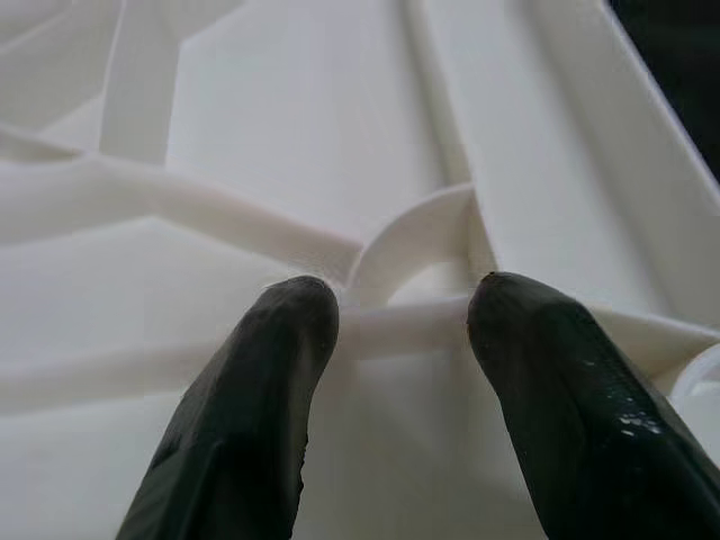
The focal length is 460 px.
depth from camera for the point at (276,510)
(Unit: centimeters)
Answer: about 6.2 cm
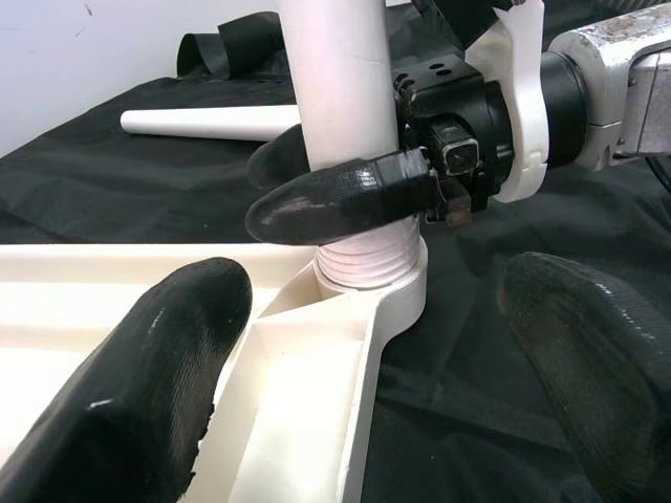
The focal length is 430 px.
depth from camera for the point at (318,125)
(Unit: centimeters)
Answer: about 15.7 cm
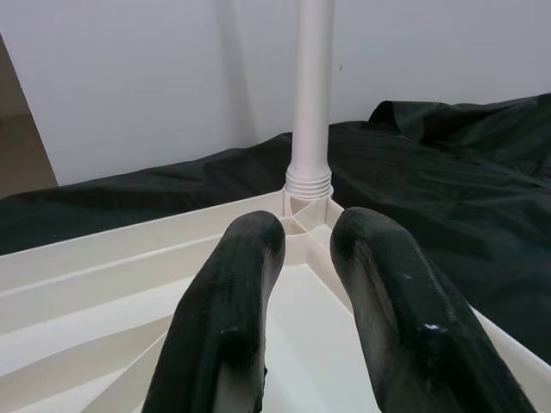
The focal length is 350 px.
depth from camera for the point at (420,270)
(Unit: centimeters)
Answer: about 6.4 cm
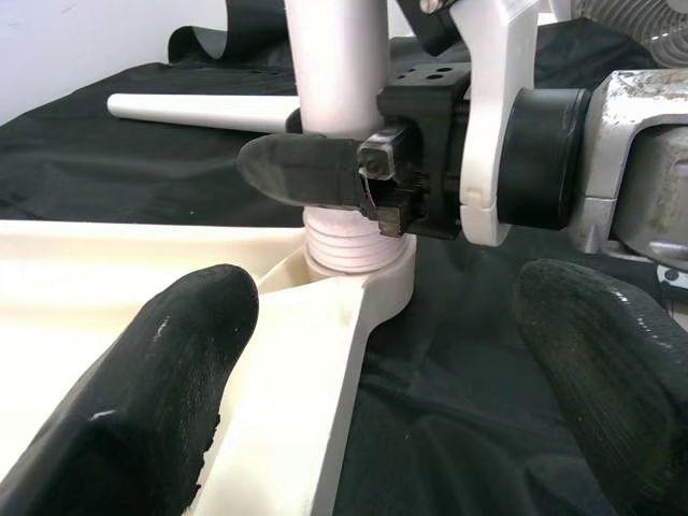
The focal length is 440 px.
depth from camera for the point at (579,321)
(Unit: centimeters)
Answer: about 7.6 cm
